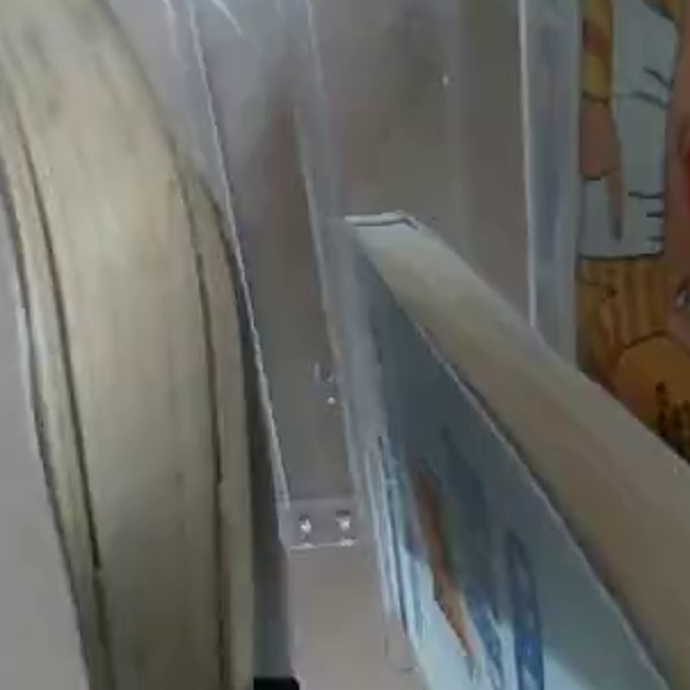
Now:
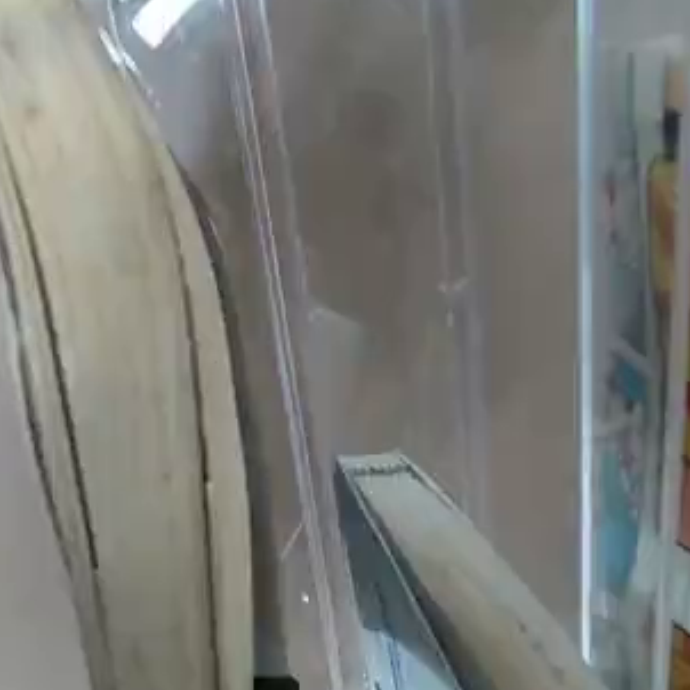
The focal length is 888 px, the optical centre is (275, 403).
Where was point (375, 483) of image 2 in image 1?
[378, 233]
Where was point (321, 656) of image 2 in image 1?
[342, 460]
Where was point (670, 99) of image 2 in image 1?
out of view
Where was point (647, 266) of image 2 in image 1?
out of view
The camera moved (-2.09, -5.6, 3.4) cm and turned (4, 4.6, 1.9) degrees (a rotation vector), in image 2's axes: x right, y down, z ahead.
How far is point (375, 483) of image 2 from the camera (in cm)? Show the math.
In image 1: (378, 233)
Lens distortion: small
With the camera's turn undone = (378, 233) rotated by (-4, -4.6, -1.9) degrees = (301, 295)
Parallax in y = 295 − 483 = -188 px
Pixels from centre = 295 − 403 = -108 px
Depth = (focal length × move down − pixels from centre × move ahead) / parallax = (888 × (-5.6) − (-108) × 3.4) / (-188) = (-4972.8 − (-367.2)) / (-188) = -4605.6 / (-188) = 24.5 cm
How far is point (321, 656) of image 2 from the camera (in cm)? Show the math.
In image 1: (342, 460)
Lens distortion: small
With the camera's turn undone = (342, 460) rotated by (-4, -4.6, -1.9) degrees = (274, 521)
Parallax in y = 521 − 656 = -135 px
Pixels from centre = 521 − 403 = 118 px
Depth = (focal length × move down − pixels from centre × move ahead) / parallax = (888 × (-5.6) − 118 × 3.4) / (-135) = (-4972.8 − 401.2) / (-135) = -5374 / (-135) = 39.8 cm
